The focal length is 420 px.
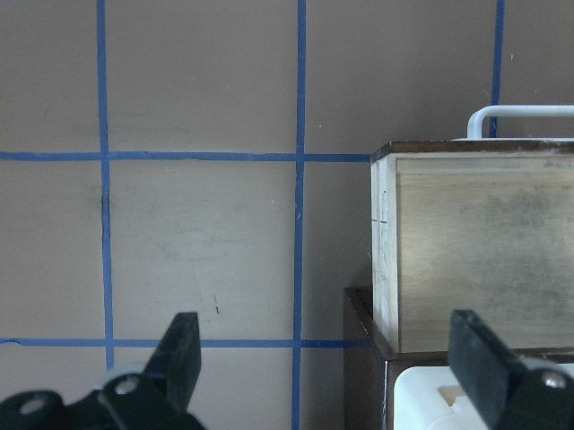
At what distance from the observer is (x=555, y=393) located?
9.1 cm

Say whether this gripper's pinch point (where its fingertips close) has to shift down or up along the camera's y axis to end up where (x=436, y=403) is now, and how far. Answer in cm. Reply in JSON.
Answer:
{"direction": "down", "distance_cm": 8.6}

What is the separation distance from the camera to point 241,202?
1.682 ft

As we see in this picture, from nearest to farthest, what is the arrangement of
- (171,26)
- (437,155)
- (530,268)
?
(437,155)
(530,268)
(171,26)

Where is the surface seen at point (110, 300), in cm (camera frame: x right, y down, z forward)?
(-22.8, 10.8, 52.0)

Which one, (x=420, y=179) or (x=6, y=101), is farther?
(x=6, y=101)

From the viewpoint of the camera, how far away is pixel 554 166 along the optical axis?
365mm

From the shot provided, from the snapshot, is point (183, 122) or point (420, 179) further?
point (183, 122)

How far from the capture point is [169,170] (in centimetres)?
50.8

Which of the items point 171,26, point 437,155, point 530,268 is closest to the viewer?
point 437,155

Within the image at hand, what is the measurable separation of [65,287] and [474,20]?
23.42 inches

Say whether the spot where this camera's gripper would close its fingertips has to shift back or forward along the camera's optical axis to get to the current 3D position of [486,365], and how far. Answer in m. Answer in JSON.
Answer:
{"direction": "back", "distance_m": 0.045}

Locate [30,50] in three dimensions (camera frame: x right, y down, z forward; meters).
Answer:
(-0.311, -0.193, 0.492)

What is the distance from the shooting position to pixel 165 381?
0.359ft

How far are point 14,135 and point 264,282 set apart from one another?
34.8 centimetres

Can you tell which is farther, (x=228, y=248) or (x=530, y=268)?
(x=228, y=248)

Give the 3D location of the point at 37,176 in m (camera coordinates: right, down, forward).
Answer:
(-0.310, -0.045, 0.505)

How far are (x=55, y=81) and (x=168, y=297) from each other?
29.3 centimetres

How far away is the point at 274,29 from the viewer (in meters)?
0.496

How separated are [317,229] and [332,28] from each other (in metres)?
0.242

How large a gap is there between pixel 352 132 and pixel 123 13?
11.98 inches

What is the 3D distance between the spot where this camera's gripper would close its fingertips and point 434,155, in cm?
22.6

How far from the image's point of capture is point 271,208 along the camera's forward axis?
1.686 feet

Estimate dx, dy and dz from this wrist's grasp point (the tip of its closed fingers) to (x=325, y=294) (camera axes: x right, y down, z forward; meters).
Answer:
(0.027, 0.062, 0.365)

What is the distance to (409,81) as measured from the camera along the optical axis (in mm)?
505

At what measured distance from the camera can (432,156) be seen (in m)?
0.343

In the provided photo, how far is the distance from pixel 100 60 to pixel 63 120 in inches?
3.33
